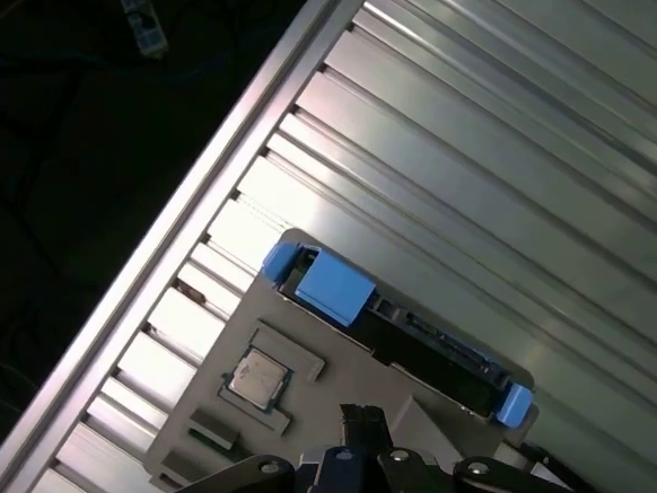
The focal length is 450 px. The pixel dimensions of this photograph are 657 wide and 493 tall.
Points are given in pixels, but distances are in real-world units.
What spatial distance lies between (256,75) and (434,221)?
6.91 inches

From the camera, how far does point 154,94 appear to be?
1.143 m

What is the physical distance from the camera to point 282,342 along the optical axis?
0.314 meters

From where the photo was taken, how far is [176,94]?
1147mm

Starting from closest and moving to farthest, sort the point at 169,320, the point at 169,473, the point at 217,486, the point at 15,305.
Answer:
the point at 217,486, the point at 169,473, the point at 169,320, the point at 15,305

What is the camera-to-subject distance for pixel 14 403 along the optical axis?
3.685ft

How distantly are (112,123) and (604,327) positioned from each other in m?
1.160

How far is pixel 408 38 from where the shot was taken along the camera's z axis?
349mm

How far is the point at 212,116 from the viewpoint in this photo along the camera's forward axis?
114.9cm

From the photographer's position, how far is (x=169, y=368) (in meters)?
0.330

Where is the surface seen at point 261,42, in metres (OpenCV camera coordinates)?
(-0.175, -0.532, 1.168)

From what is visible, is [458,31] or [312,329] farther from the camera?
[458,31]

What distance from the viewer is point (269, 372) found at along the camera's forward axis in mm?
315

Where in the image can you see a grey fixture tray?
(349, 367)

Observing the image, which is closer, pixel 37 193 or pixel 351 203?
pixel 351 203

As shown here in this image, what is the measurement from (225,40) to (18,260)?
766mm

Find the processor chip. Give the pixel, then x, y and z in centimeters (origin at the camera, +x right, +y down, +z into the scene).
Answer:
(259, 377), at (-4.9, 9.3, 31.4)

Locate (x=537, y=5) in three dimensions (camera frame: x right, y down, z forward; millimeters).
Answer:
(166, -191, 352)

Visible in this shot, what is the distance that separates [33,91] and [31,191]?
253mm
